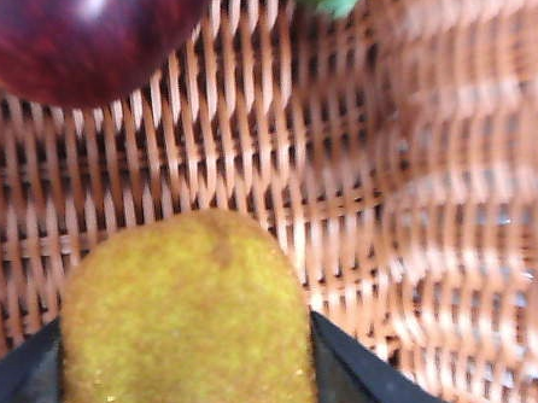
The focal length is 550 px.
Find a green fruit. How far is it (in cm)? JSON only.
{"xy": [189, 375], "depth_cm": 10.4}
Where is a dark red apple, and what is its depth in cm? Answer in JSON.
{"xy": [69, 1], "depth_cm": 9.8}
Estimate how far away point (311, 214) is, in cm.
16.1
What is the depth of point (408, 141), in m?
0.149
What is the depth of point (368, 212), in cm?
16.1
